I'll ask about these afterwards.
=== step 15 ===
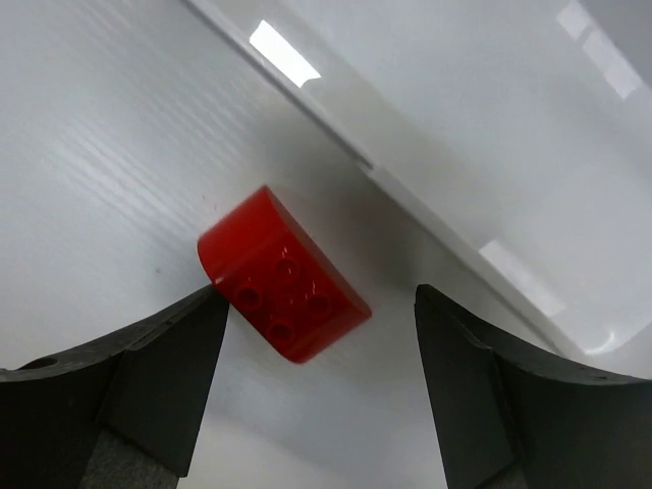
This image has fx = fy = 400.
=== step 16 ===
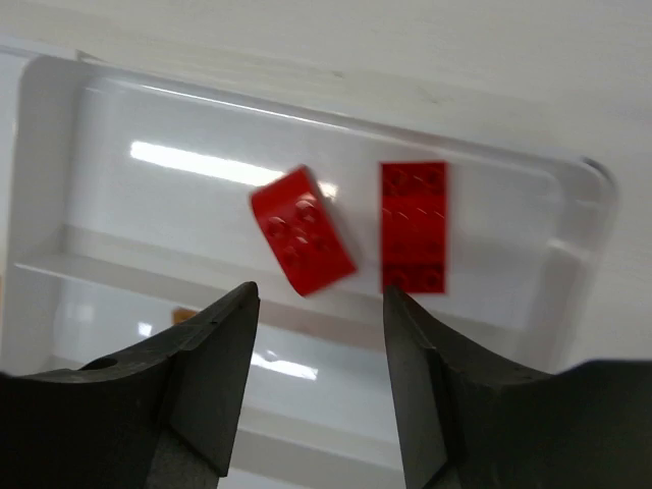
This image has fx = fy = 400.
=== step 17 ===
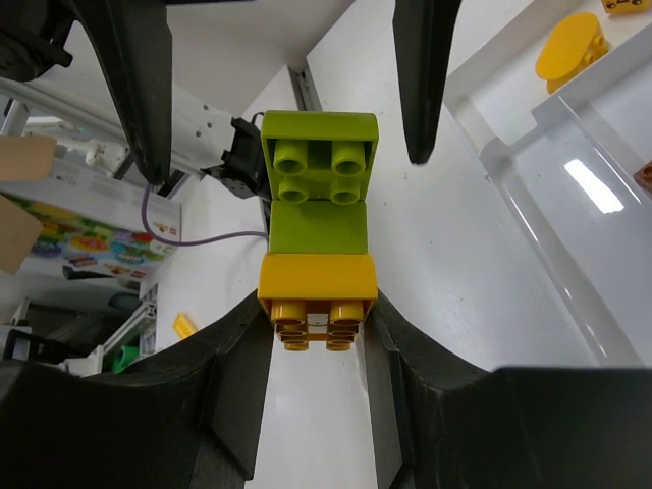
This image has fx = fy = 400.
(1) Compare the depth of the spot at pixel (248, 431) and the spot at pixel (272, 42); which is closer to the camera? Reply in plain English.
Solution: Weighing the spot at pixel (248, 431) against the spot at pixel (272, 42) for camera distance, the nearer is the spot at pixel (248, 431).
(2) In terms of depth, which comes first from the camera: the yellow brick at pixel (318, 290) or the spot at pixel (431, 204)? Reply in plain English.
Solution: Between the spot at pixel (431, 204) and the yellow brick at pixel (318, 290), the nearer to the camera turns out to be the yellow brick at pixel (318, 290).
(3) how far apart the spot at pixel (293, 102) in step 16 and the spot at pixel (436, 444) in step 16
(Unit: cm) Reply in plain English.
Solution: The segment joining the spot at pixel (293, 102) in step 16 and the spot at pixel (436, 444) in step 16 has a length of 17.0 cm.
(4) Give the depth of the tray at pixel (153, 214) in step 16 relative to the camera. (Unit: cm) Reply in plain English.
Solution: The distance from the camera to the tray at pixel (153, 214) in step 16 is 21.5 cm.
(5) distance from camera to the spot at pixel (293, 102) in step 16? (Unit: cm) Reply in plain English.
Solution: The spot at pixel (293, 102) in step 16 sits 19.8 cm from the camera.
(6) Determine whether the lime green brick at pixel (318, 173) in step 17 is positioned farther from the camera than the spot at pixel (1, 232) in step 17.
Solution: No.
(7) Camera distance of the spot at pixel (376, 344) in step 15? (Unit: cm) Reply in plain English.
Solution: The camera sees the spot at pixel (376, 344) in step 15 at a depth of 15.9 cm.
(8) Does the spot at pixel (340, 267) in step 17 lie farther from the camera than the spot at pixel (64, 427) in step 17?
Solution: Yes.
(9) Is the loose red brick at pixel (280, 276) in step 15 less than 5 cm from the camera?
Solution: No.
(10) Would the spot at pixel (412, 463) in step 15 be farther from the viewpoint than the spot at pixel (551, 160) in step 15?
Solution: Yes.
